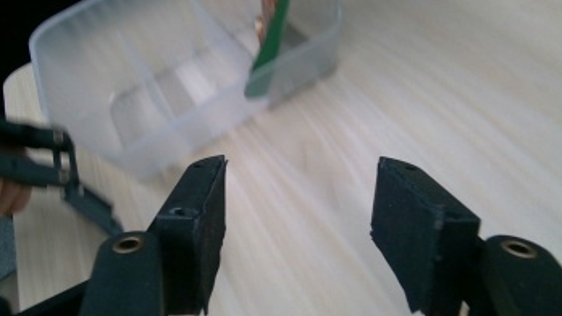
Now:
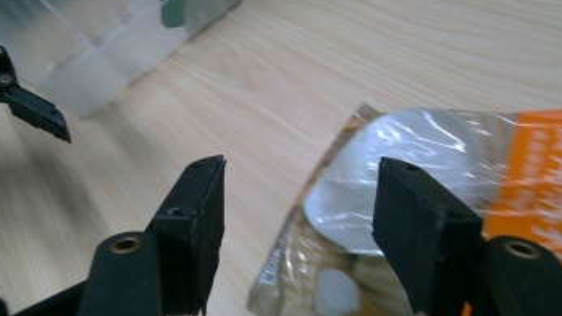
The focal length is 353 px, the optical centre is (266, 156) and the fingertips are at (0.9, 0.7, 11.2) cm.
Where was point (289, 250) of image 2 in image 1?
out of view
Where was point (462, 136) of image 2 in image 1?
out of view
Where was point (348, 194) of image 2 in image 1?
out of view
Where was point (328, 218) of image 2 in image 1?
out of view
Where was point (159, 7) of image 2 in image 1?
[245, 81]
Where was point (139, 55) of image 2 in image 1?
[212, 124]
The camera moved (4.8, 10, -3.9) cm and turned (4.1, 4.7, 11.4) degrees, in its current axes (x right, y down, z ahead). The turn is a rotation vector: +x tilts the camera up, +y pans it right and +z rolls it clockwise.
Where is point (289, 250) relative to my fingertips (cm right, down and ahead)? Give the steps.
Same point in image 1: out of view, so can't triangulate
Depth ≈ 17.5 cm
Right of the camera = (x - centre x) * depth / focal length = (289 - 266) * 17.5 / 353 = 1.1 cm
Down from the camera = (y - centre y) * depth / focal length = (250 - 156) * 17.5 / 353 = 4.7 cm
Offset = (right, down, depth) - fingertips = (1.1, 4.7, 17.5) - (0.9, 0.7, 11.2) = (0.2, 4.0, 6.3) cm
Between the fingers? no
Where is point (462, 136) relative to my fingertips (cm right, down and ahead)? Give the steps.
Same point in image 1: out of view, so can't triangulate
Depth ≈ 16.5 cm
Right of the camera ≈ 9.3 cm
Down from the camera ≈ -1.0 cm
Offset = (right, down, depth) - fingertips = (9.3, -1.0, 16.5) - (0.9, 0.7, 11.2) = (8.4, -1.7, 5.3) cm
Between the fingers? no
